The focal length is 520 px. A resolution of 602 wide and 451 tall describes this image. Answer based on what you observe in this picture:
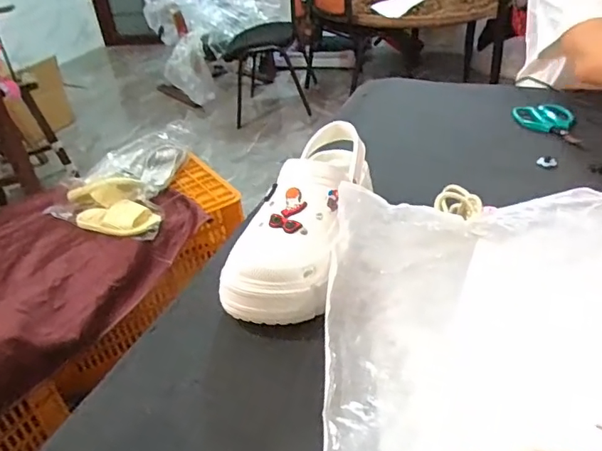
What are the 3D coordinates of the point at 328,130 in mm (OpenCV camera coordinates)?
(31, -108, 587)

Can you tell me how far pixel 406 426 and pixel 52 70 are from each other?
7.519 feet

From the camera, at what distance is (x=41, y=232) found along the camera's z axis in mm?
1390

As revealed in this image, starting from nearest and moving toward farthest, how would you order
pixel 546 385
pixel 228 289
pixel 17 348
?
pixel 546 385 < pixel 228 289 < pixel 17 348

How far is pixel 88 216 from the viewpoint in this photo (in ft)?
4.568

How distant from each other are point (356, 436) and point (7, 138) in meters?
1.781

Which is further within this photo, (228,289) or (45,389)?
(45,389)

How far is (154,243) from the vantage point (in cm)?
134.4

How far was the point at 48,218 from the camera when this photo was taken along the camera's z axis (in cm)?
140.4

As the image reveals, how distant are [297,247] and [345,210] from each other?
0.058 m

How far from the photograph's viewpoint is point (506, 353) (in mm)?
376

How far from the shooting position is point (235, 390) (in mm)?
456

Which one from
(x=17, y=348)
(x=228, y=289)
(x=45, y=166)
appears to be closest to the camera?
(x=228, y=289)

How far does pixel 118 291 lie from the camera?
4.269 ft

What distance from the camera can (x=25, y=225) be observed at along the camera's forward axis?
1.421m

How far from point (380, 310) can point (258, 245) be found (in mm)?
126

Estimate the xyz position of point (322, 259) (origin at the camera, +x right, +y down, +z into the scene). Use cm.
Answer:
(2.0, 3.1, 47.0)

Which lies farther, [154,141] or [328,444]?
[154,141]

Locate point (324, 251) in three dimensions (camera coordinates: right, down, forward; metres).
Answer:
(0.021, 0.024, 0.471)

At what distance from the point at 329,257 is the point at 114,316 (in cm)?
98.4

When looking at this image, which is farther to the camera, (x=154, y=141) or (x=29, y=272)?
(x=154, y=141)

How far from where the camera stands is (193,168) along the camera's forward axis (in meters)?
1.611

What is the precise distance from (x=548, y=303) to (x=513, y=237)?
0.451 feet
